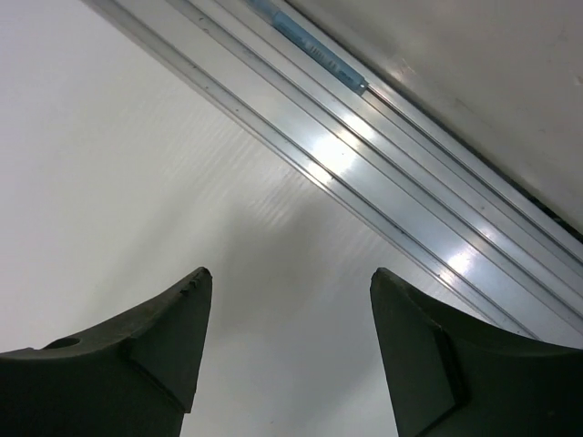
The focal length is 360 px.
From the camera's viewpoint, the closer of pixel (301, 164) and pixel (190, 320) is pixel (190, 320).
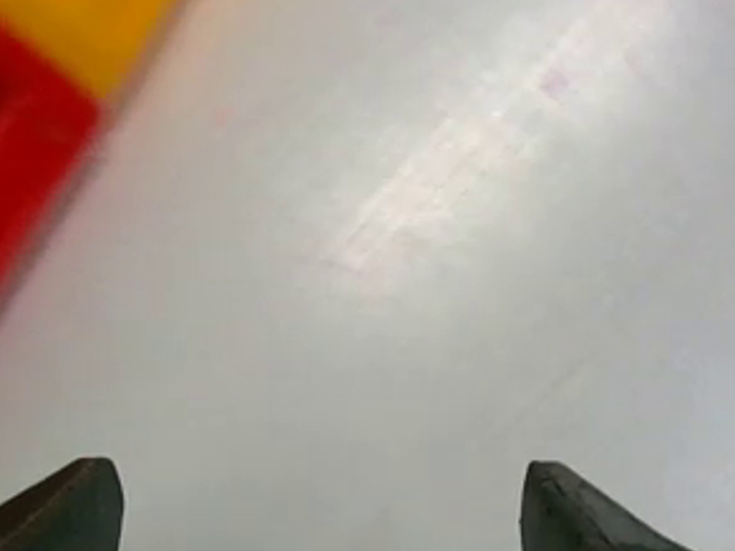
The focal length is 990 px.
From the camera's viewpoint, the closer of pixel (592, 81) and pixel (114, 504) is pixel (114, 504).
